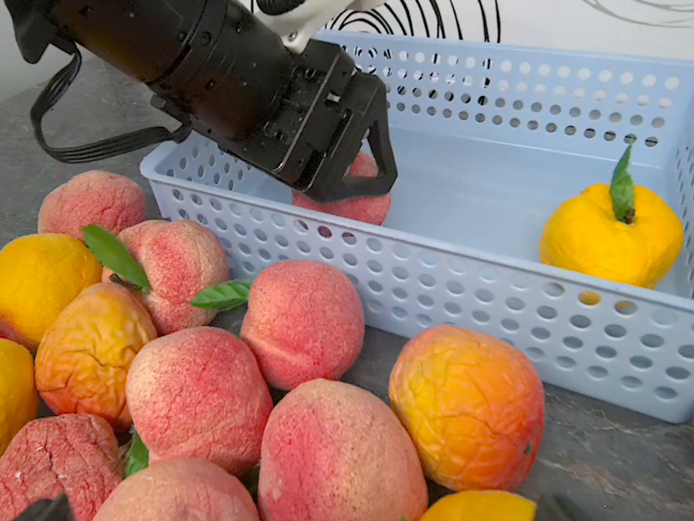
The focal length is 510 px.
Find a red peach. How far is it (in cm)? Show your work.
Pixel: (340, 483)
Edges: (257, 494), (416, 453)
Apparent span = sqrt((416 - 257)^2 + (494 - 453)^2) = 164 px
True span ≈ 6.4 cm
Distance from the camera = focal length * true span / apparent span = 510 * 6.4 / 164 = 19.9 cm
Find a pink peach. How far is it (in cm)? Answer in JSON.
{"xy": [198, 394], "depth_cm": 21.8}
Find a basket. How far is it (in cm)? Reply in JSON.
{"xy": [512, 124], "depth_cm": 44.6}
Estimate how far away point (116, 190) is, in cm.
36.2
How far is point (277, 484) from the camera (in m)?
0.190
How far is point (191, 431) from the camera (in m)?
0.214
